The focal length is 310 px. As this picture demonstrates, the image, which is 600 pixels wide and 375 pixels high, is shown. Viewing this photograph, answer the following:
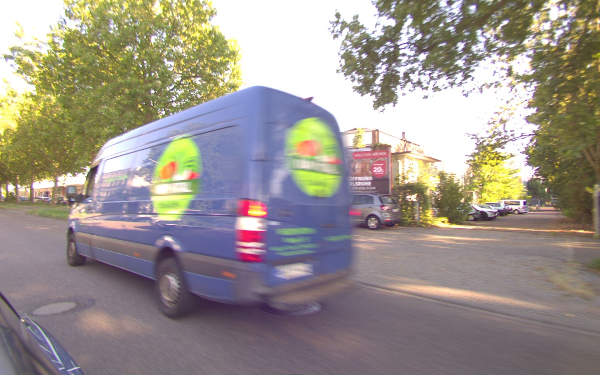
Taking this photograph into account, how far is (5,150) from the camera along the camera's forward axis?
114 feet

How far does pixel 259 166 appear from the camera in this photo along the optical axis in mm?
2826

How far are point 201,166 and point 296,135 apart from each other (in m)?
1.37

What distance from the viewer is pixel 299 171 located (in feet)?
8.12

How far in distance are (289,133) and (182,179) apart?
5.60 feet

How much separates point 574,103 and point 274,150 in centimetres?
1150

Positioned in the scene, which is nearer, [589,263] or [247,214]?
[247,214]

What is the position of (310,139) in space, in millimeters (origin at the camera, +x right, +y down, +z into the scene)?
(119, -366, 2523)

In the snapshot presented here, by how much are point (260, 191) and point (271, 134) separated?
0.51m

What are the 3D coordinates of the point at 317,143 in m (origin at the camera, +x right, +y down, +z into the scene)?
(0.17, -0.33, 2.45)

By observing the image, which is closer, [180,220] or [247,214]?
[247,214]

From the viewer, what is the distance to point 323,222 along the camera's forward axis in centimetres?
234

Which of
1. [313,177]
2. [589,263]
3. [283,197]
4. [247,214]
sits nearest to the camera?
[313,177]

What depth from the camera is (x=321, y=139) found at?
2.44 metres

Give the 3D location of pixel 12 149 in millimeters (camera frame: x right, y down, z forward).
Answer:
(-31860, -3986, 35045)

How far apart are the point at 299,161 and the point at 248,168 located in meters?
0.62

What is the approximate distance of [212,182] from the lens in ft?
10.8

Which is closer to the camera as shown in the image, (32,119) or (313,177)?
(313,177)

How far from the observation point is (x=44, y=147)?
32.2 meters

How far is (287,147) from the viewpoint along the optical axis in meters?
2.67

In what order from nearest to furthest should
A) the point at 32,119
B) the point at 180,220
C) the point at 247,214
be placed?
1. the point at 247,214
2. the point at 180,220
3. the point at 32,119

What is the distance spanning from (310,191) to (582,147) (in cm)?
1065

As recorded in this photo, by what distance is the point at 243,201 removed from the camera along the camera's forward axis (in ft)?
9.52
